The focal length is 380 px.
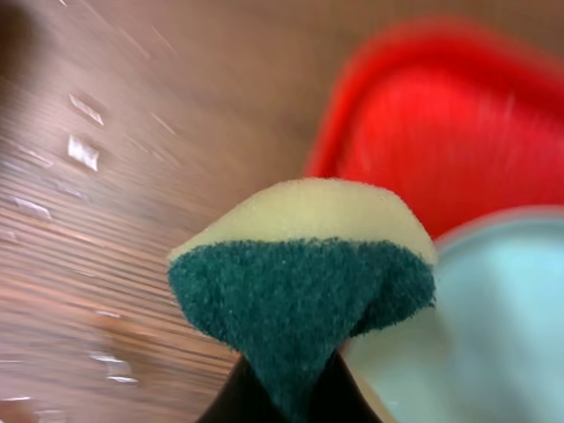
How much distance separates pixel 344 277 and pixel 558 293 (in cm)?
15.7

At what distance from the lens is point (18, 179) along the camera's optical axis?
0.153 meters

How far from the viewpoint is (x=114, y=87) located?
6.30 inches

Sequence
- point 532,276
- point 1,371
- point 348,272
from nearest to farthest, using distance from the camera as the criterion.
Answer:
1. point 348,272
2. point 1,371
3. point 532,276

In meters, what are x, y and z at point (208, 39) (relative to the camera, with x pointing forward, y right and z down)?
(0.166, -0.032, -0.075)

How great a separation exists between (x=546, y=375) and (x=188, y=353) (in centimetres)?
15.7

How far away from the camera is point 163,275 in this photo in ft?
0.510

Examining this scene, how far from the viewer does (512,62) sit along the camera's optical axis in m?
0.179

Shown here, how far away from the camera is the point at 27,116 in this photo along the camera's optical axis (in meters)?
0.156

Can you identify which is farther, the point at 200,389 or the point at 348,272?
the point at 200,389

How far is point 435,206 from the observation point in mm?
167

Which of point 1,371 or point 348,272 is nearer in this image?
point 348,272

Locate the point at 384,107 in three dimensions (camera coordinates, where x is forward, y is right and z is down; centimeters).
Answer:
(16.8, 4.6, -4.6)

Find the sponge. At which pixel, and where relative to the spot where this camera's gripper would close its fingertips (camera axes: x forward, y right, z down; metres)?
(304,276), offset (-0.031, 0.002, -0.023)

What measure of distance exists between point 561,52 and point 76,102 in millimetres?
226

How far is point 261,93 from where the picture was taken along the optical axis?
16.6 cm

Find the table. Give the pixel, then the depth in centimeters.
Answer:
[58, 235], 15.3 centimeters

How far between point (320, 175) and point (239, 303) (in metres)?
0.104

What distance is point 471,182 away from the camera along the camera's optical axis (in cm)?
16.9
